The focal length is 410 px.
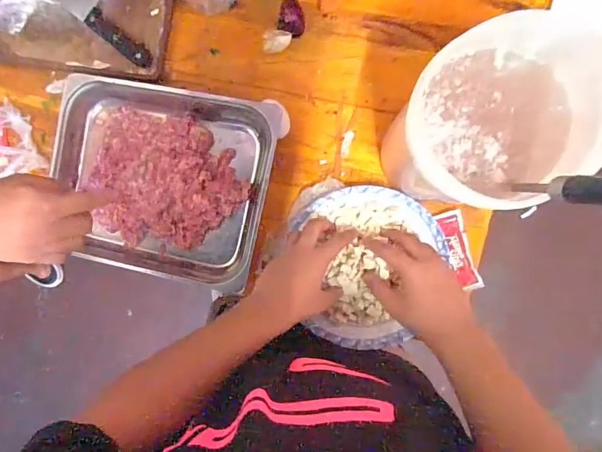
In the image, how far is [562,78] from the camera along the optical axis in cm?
45.0

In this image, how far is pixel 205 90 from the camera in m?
0.598

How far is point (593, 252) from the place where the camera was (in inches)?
54.26

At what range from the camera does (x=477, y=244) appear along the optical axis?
0.617m

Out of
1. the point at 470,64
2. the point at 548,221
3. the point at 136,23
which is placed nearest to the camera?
the point at 470,64

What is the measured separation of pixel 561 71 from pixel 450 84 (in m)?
0.096

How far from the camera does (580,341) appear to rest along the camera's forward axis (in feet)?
4.646

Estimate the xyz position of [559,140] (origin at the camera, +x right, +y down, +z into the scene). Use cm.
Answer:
(23.9, -7.9, 45.4)

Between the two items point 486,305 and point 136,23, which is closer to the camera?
point 136,23

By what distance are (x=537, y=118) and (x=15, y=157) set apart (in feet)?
2.253

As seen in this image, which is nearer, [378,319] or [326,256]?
[326,256]

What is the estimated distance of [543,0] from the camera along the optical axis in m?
0.625

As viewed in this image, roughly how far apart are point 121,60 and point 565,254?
1.377 m

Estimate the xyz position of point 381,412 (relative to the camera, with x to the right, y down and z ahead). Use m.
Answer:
(0.062, 0.154, 0.348)

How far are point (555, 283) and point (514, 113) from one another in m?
1.179

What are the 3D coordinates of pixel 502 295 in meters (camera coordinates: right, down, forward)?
(0.660, 0.244, 1.537)

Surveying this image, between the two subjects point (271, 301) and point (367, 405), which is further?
point (271, 301)

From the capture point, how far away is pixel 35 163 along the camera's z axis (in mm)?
594

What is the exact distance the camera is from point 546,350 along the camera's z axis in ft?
4.826

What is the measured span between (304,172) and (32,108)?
0.434 metres

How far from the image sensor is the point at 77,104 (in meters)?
0.559

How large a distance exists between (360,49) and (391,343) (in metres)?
0.408

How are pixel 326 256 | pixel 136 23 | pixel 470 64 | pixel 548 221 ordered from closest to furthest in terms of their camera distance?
pixel 470 64
pixel 326 256
pixel 136 23
pixel 548 221
